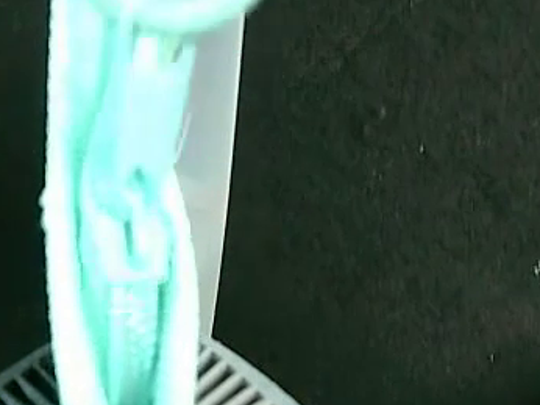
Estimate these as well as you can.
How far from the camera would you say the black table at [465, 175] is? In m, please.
0.297 meters
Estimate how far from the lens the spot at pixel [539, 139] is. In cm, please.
29.6 centimeters
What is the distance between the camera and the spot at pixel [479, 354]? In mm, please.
290 millimeters
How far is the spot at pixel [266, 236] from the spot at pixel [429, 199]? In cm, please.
6.8 centimeters
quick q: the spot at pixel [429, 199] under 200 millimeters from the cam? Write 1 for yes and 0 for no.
0
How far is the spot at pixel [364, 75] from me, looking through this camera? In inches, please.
11.9 inches
